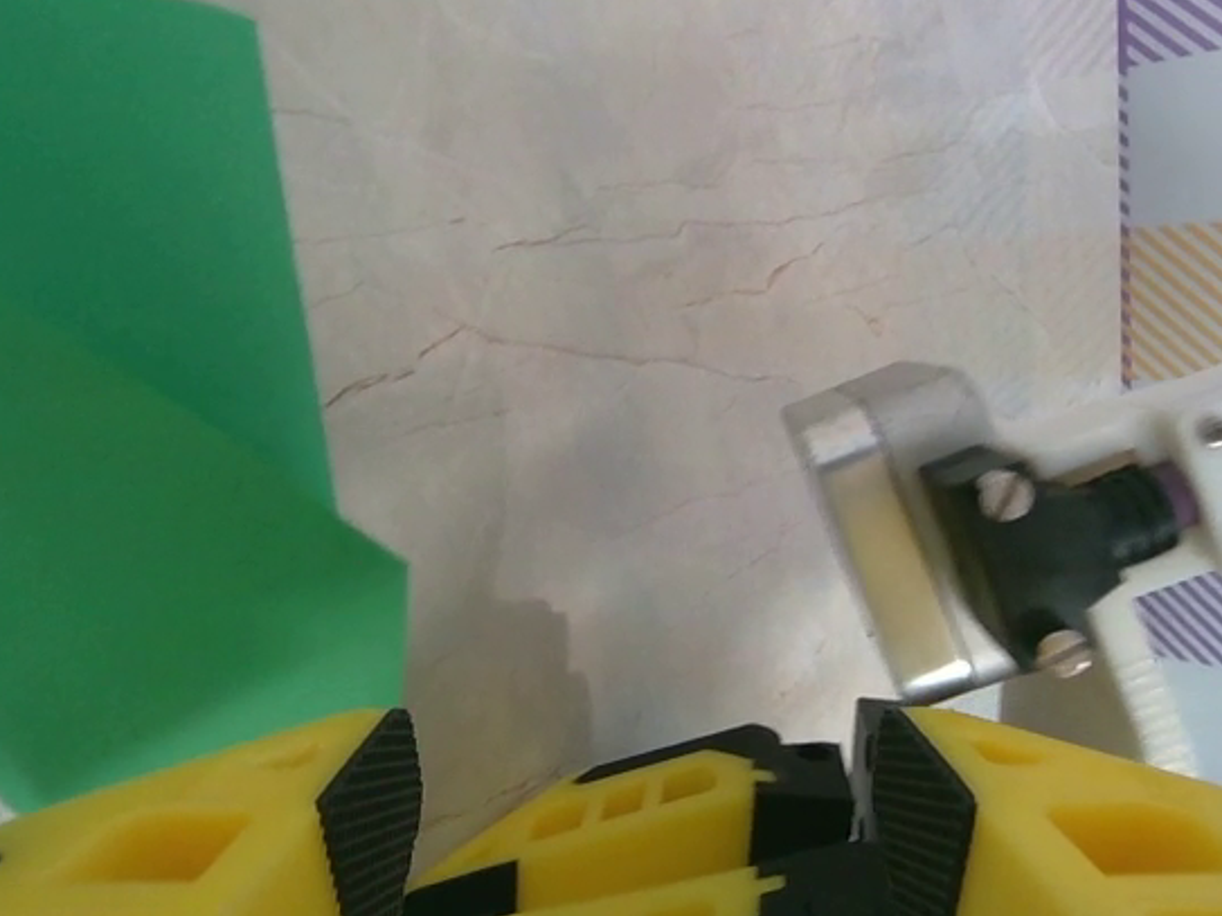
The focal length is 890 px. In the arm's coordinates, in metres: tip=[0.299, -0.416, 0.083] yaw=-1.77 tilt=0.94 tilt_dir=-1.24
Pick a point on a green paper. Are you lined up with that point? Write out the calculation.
Green paper: at (106, 181)
Where the gripper would land, going straight down: (329, 646)
Error right in the image: about -0.029 m
Error up in the image: about 0.064 m
Image right, in the arm's axes = (cos(yaw), sin(yaw)) = (cos(-1.77), sin(-1.77)) = (-0.198, -0.980)
Image up, in the arm's axes = (-sin(yaw), cos(yaw)) = (0.980, -0.198)
Move = error right * image right + error up * image up = -0.029 * (-0.198, -0.980) + 0.064 * (0.980, -0.198) = (0.068, 0.016) m
Goal = tip + move = (0.299, -0.416) + (0.068, 0.016) = (0.367, -0.400) m
Distance to move = sqrt(0.068^2 + 0.016^2) = 0.070 m
Lined up (within 0.02 m)? 0.070 >= 0.02, so no
